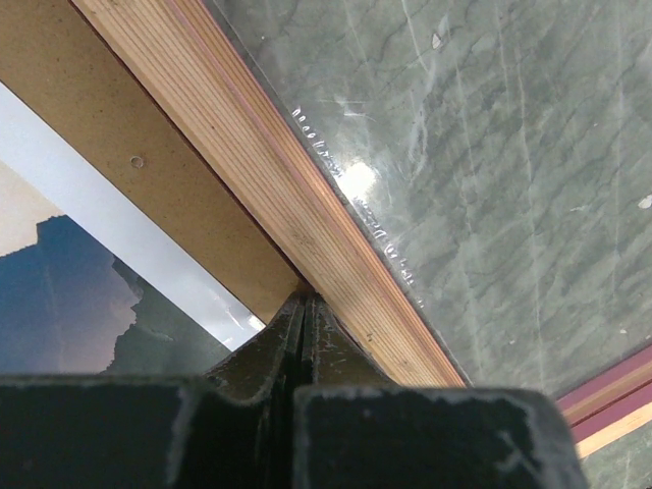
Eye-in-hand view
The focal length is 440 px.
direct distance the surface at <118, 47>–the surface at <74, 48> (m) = 0.01
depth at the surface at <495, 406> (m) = 0.03
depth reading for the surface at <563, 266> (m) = 0.17
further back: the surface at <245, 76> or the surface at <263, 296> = surface at <263, 296>
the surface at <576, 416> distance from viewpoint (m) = 0.22
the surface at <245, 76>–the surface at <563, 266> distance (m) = 0.14
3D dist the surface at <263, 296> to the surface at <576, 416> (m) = 0.18
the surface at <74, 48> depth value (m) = 0.10
